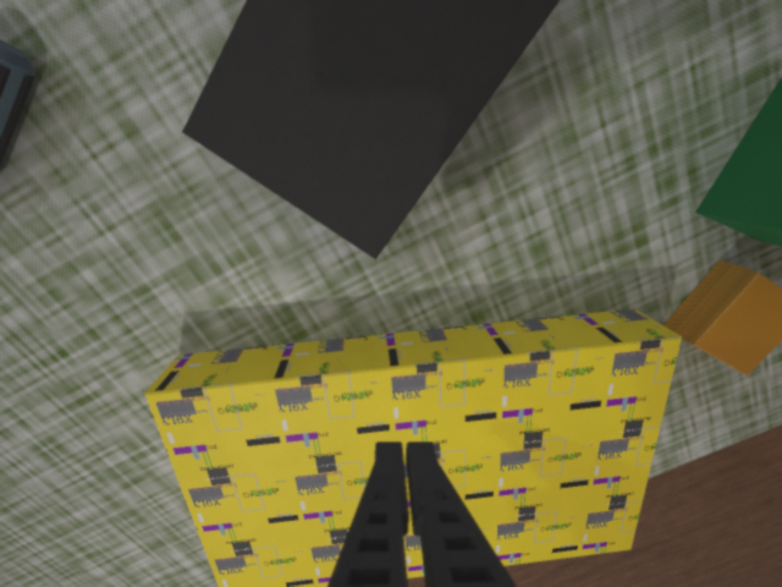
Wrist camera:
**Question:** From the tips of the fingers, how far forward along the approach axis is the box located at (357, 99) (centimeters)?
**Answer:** 5.4 centimeters

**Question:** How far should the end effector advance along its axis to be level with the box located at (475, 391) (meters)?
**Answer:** 0.056 meters

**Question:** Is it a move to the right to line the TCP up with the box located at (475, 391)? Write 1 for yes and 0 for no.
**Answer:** 1

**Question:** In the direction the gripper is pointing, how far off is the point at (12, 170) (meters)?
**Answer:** 0.082 meters

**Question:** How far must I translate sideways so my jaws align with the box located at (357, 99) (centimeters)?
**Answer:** 1.3 centimeters left

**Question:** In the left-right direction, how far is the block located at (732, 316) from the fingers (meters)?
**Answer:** 0.164 meters right

